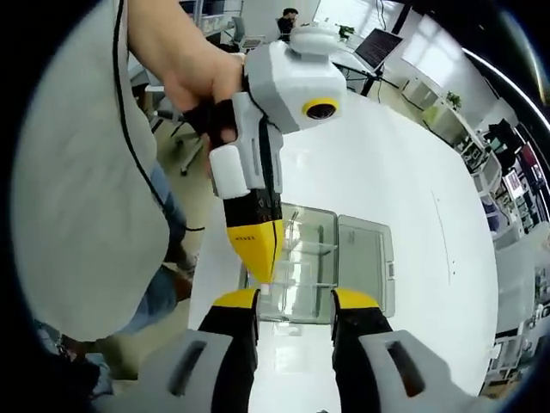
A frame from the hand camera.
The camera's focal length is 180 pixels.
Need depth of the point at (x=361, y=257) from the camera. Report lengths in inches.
11
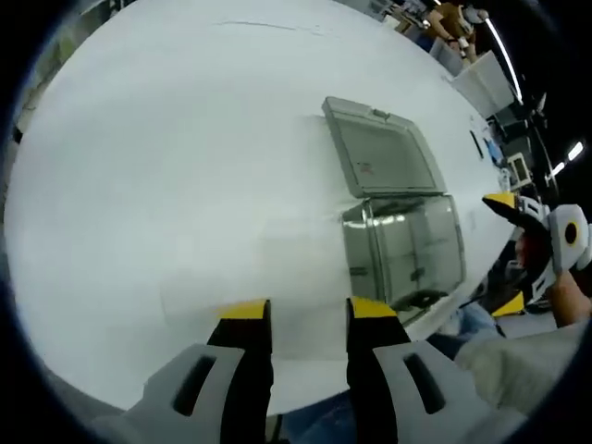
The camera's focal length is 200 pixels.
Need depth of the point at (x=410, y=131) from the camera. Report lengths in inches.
10
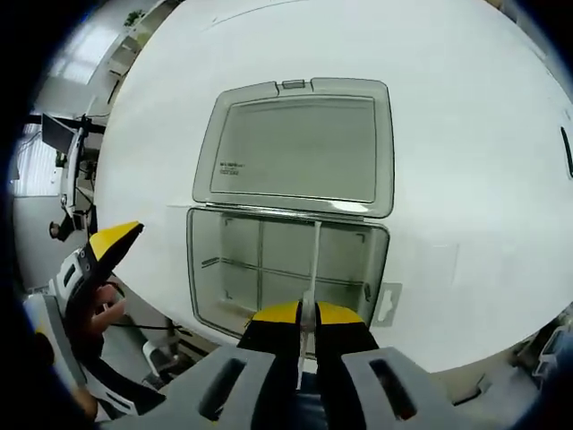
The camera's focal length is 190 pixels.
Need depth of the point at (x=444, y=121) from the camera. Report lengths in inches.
5
